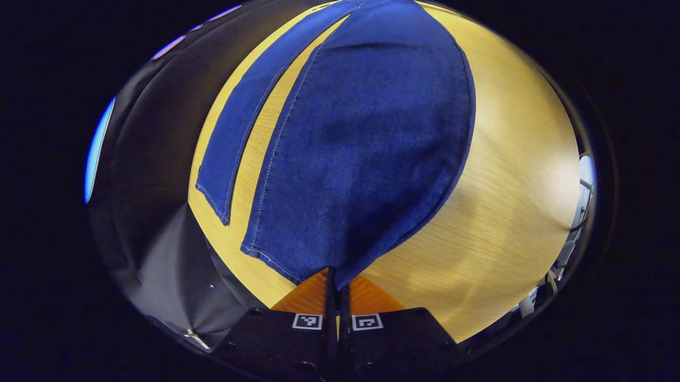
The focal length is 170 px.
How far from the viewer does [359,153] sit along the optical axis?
13.3 centimetres

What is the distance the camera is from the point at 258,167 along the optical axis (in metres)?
0.21

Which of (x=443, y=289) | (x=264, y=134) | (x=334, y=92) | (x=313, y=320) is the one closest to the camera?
(x=313, y=320)

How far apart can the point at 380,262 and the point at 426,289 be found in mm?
51

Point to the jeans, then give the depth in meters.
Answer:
(360, 149), 0.132 meters

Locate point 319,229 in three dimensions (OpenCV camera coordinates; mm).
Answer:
(-19, 37, 150)

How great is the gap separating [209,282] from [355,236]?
61.9 centimetres

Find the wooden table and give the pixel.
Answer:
(510, 211)

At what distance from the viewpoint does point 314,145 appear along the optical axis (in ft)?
0.51

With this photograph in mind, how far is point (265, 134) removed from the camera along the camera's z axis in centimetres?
20.8

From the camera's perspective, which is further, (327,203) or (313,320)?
(327,203)

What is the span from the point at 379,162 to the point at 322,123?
2.92 inches

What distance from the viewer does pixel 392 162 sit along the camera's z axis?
121mm

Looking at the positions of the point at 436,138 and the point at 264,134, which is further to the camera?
the point at 264,134

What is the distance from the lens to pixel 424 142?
4.25 inches

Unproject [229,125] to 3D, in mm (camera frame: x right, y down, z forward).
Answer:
(-221, -158, 264)

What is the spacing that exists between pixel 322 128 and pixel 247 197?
15.8cm

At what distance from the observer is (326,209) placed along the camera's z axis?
14.7cm

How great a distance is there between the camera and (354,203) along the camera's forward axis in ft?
0.44
